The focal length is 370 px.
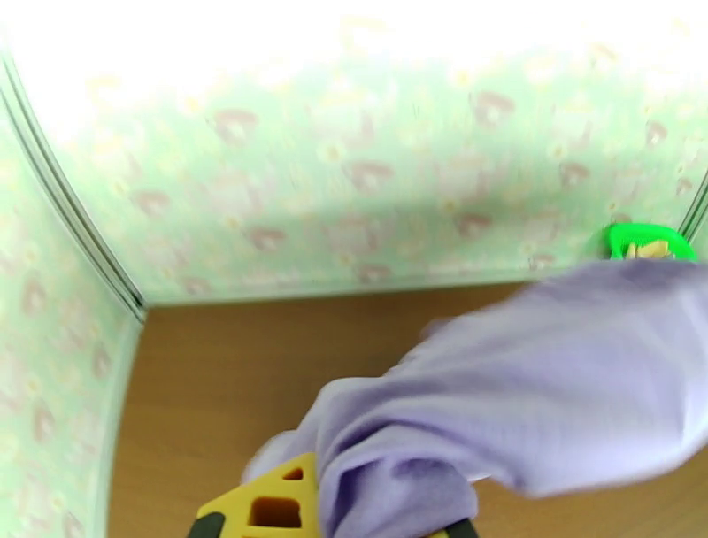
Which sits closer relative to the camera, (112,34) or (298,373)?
(112,34)

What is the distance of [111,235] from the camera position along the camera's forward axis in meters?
0.545

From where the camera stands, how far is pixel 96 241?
0.535m

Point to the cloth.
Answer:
(532, 389)

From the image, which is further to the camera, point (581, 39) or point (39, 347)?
point (39, 347)

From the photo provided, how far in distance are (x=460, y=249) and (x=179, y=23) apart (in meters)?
0.525

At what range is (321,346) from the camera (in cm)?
55.2

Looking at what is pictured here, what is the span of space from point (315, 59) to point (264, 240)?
0.293 meters

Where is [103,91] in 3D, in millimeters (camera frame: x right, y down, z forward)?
(-299, -239, 351)

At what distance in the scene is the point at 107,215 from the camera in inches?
20.06

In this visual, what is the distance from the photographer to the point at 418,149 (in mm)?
447

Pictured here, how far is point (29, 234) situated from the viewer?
390mm

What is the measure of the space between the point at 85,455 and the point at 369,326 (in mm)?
531

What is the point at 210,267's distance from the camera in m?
0.613

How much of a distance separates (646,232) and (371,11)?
62.6 centimetres

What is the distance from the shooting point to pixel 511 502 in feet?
1.224

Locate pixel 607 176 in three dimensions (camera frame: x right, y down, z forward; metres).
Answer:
(0.432, -0.164, 0.454)
